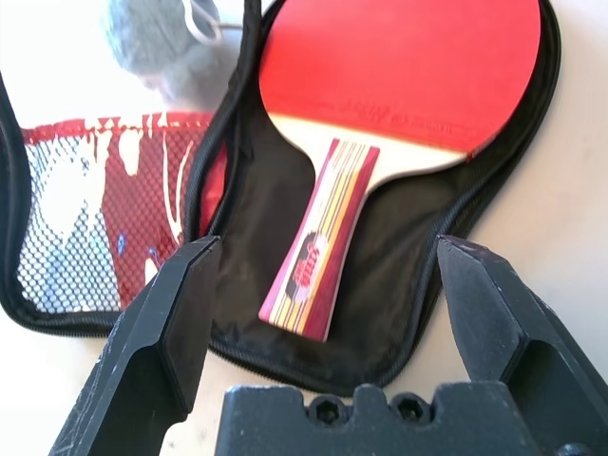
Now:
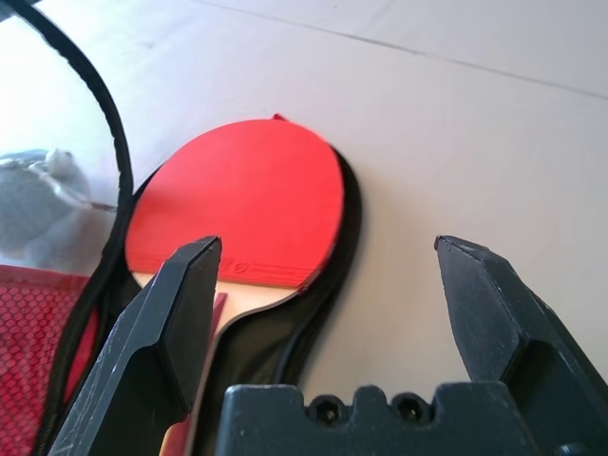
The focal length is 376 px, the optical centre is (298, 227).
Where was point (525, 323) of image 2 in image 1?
on the gripper
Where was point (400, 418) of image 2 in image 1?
on the gripper
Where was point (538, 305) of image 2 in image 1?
on the gripper
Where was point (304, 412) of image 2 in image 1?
on the gripper
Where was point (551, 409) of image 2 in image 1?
on the gripper
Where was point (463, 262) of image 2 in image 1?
on the gripper
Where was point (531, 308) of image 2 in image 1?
on the gripper
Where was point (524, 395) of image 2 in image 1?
on the gripper
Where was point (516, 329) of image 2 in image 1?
on the gripper
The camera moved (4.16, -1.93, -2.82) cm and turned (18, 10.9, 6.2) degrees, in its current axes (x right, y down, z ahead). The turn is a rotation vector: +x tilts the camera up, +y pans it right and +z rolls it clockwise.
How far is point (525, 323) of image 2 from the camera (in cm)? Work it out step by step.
In image 1: it moves with the camera, so can't triangulate
Depth by eye ≈ 7.9 cm
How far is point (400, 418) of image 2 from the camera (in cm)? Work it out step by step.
In image 1: it moves with the camera, so can't triangulate
Depth by eye ≈ 6.0 cm
